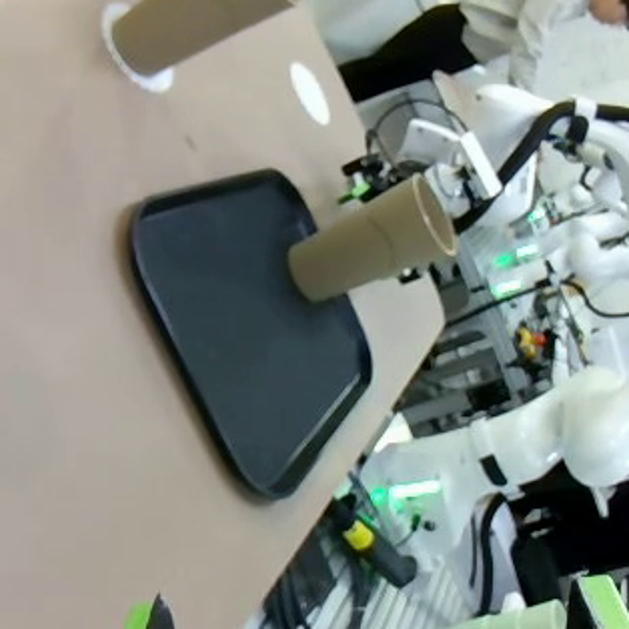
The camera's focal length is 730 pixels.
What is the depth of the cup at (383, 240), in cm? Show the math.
True size ≈ 16.7 cm
Opposite edges: (298, 284), (443, 211)
Apparent size = √((443 - 298)² + (284 - 211)²) = 162 px
Depth = focal length · true size / apparent size = 730 · 16.7 / 162 = 75.3 cm
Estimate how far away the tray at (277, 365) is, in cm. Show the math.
True size ≈ 26.1 cm
Opposite edges: (197, 189), (317, 453)
Apparent size = √((317 - 197)² + (453 - 189)²) = 290 px
Depth = focal length · true size / apparent size = 730 · 26.1 / 290 = 65.7 cm
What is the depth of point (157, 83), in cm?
63.7
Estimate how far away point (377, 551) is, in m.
0.958
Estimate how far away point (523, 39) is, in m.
2.476
